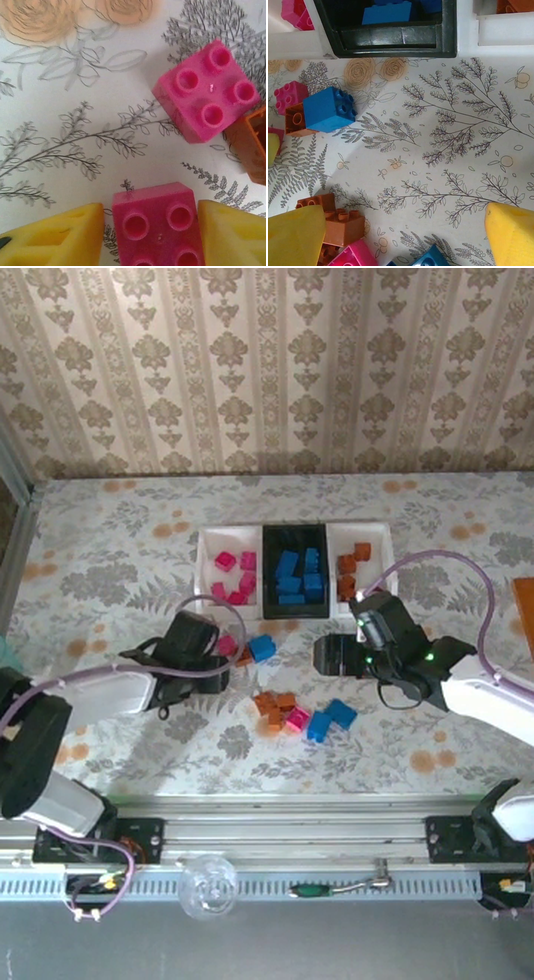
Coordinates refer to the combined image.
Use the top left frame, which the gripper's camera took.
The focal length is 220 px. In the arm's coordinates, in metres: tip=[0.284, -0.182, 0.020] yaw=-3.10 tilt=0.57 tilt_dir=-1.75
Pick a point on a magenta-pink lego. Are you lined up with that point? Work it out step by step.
Magenta-pink lego: at (158, 227)
Where the gripper would land: (150, 212)
Gap right in the picture ≈ 0.001 m
Gap up in the picture ≈ -0.001 m
Picture right, in the arm's axes = (cos(yaw), sin(yaw)) = (cos(-3.10), sin(-3.10)) = (-0.999, -0.042)
Picture up, in the arm's axes = (-sin(yaw), cos(yaw)) = (0.042, -0.999)
Move = gap right * picture right + gap up * picture up = 0.001 * (-0.999, -0.042) + (-0.001) * (0.042, -0.999) = (-0.001, 0.001) m
Target = tip + move = (0.284, -0.182) + (-0.001, 0.001) = (0.283, -0.181) m
Length of the move = sqrt((-0.001)^2 + 0.001^2) = 0.001 m
Lined up (within 0.02 m)? 0.001 < 0.02, so yes
